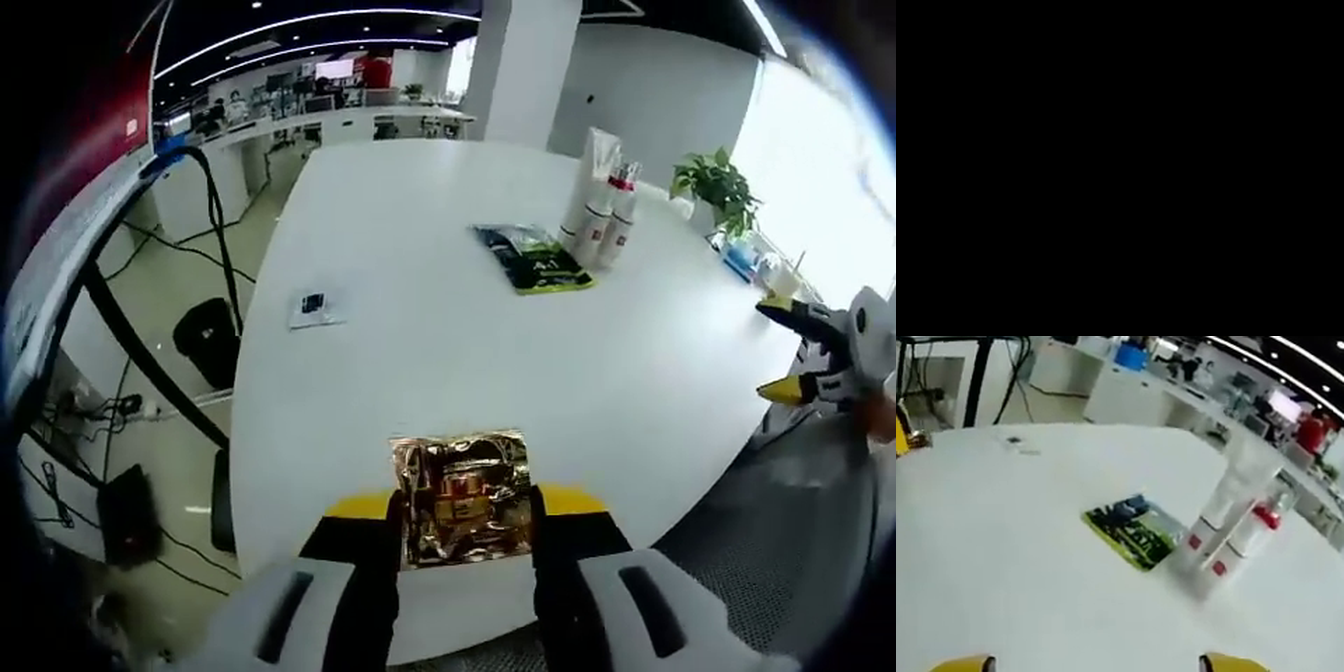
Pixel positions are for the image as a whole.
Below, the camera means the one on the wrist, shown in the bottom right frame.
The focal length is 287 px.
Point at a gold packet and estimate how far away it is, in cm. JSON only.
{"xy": [914, 442], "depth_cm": 24.3}
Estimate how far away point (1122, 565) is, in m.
0.344
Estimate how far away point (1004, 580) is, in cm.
26.2
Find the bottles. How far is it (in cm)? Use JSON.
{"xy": [1222, 533], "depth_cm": 30.7}
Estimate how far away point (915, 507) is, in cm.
28.1
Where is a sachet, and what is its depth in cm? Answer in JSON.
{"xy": [1133, 530], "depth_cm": 40.2}
